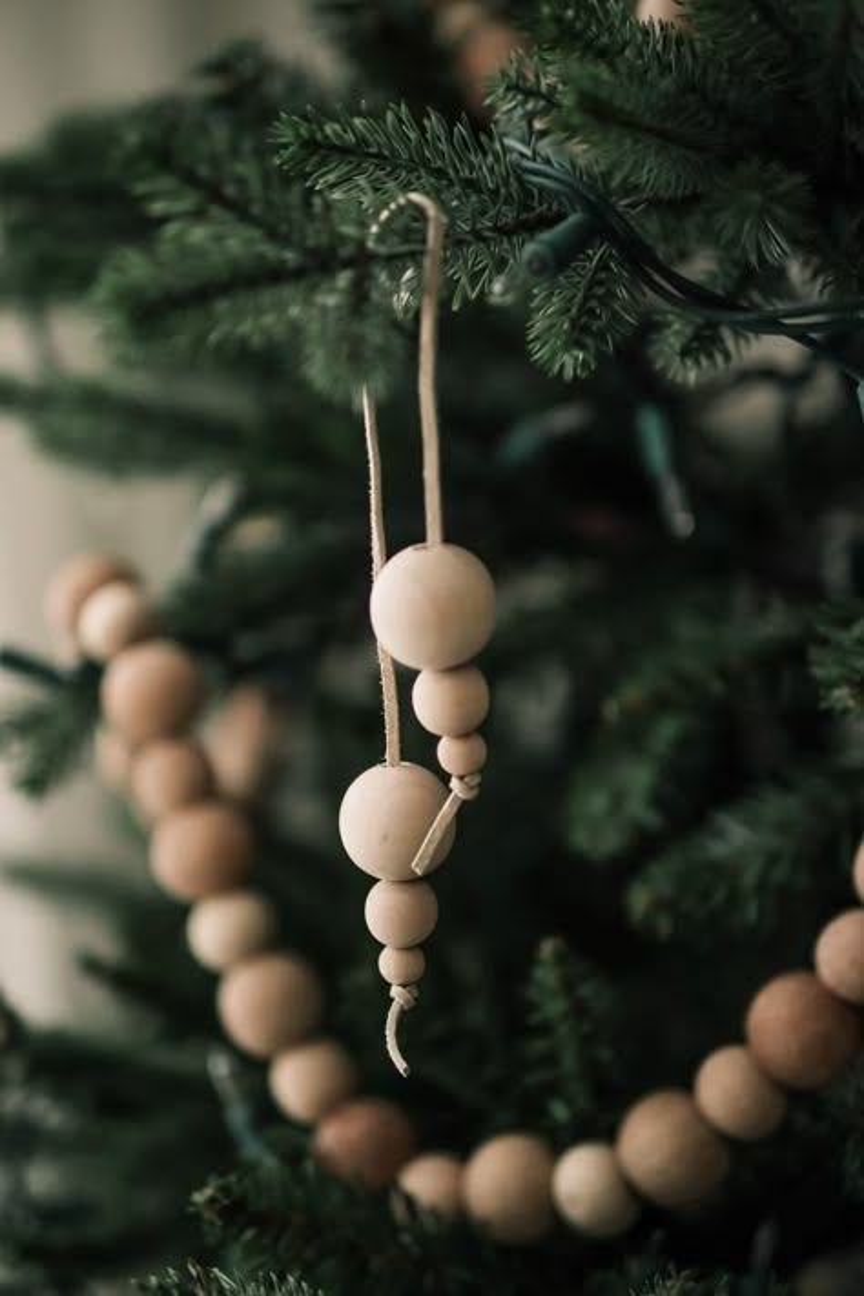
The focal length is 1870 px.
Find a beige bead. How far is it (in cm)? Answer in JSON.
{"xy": [432, 606], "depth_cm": 34.8}
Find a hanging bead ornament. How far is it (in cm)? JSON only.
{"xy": [449, 689], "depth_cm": 35.5}
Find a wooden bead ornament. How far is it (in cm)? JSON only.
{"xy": [671, 1151], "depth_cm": 41.9}
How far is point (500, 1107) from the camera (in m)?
0.474
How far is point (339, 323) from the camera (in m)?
0.423
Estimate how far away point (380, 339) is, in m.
0.426
